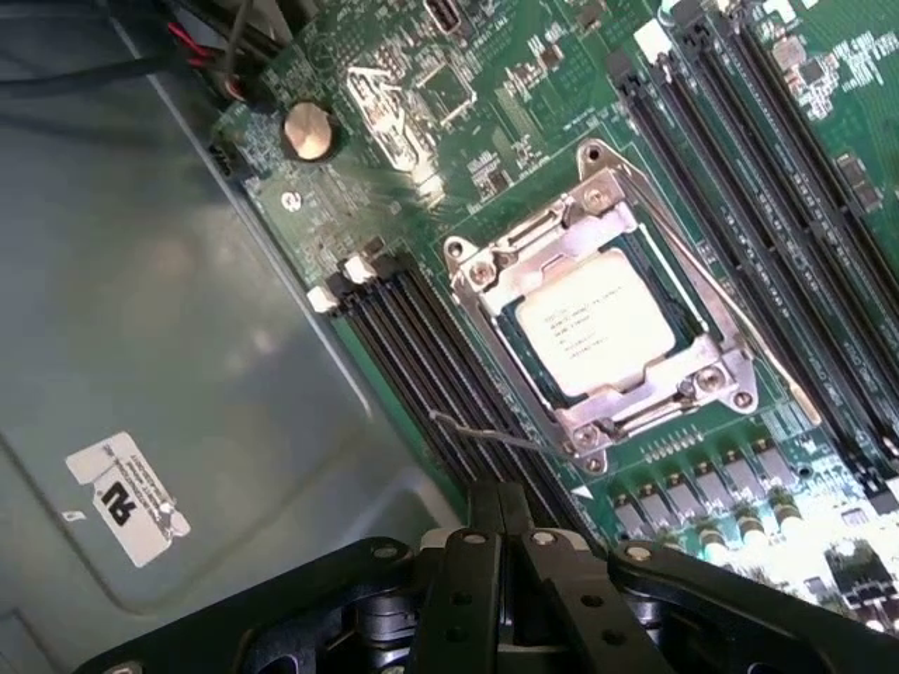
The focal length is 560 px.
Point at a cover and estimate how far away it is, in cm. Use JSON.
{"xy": [696, 381], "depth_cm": 17.9}
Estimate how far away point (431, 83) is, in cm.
18.7
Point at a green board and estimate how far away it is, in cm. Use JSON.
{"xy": [465, 84], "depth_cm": 18.3}
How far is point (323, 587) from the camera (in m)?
0.091
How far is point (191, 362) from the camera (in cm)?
16.5
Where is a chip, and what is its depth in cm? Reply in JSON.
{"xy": [603, 329], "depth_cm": 18.3}
